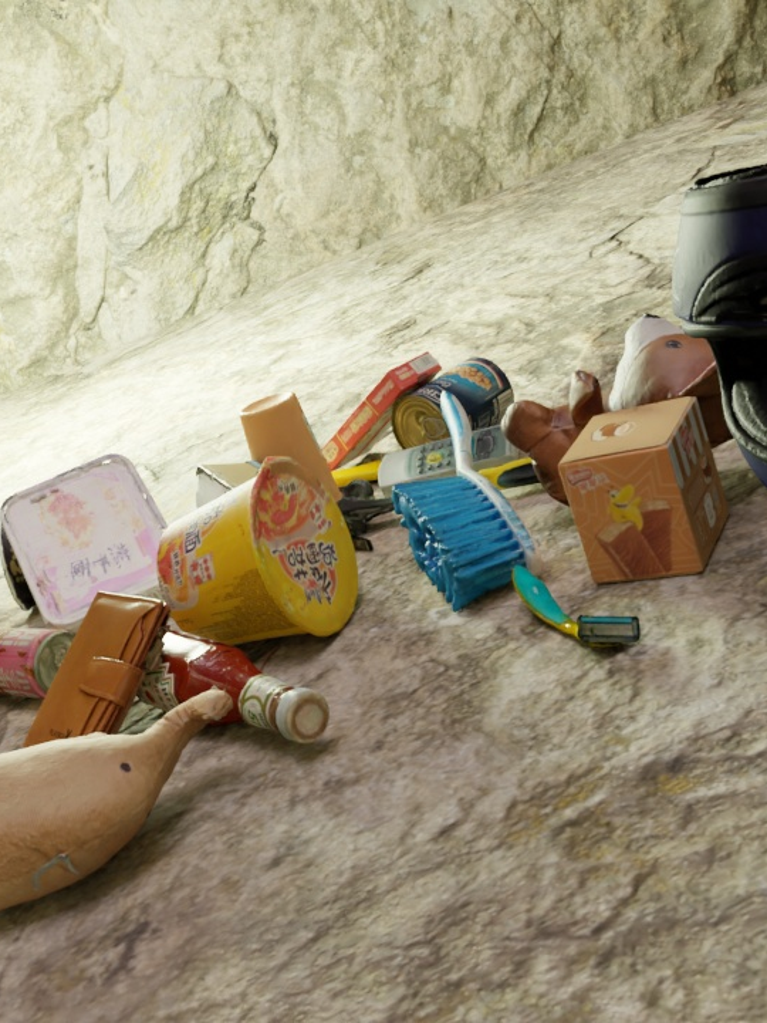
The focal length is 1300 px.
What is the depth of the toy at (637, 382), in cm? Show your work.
Edges: (507, 438), (715, 359)
Real size ≈ 16.9 cm
Size in pixels = sqrt((715 - 507)^2 + (438 - 359)^2) = 222 px
Distance = focal length * real size / size in pixels = 1300 * 16.9 / 222 = 99.0 cm
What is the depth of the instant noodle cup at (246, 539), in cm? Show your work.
Edges: (157, 552), (356, 552)
Real size ≈ 15.5 cm
Size in pixels = 356 - 157 = 199 px
Distance = focal length * real size / size in pixels = 1300 * 15.5 / 199 = 101.3 cm
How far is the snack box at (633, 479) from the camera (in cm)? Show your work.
Edges: (625, 409), (664, 577)
Real size ≈ 12.0 cm
Size in pixels = sqrt((664 - 625)^2 + (577 - 409)^2) = 172 px
Distance = focal length * real size / size in pixels = 1300 * 12.0 / 172 = 90.7 cm
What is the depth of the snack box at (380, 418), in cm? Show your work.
Edges: (430, 354), (327, 467)
Real size ≈ 15.9 cm
Size in pixels = sqrt((430 - 327)^2 + (467 - 354)^2) = 153 px
Distance = focal length * real size / size in pixels = 1300 * 15.9 / 153 = 135.1 cm
